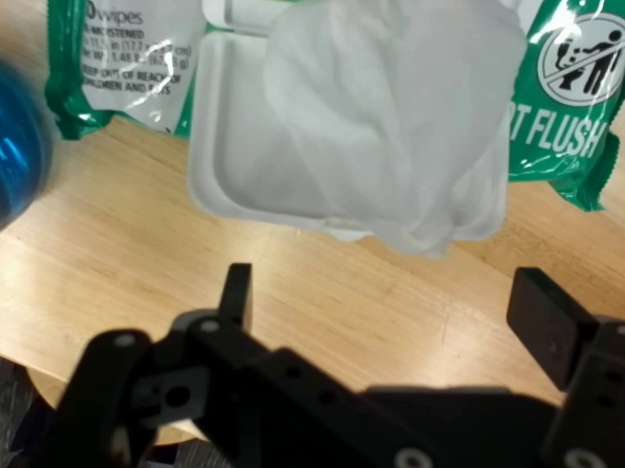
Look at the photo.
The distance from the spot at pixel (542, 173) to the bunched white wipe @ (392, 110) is 8 cm.
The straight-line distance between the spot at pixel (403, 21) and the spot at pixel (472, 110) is 3 cm.
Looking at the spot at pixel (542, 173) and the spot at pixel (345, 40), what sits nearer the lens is the spot at pixel (345, 40).
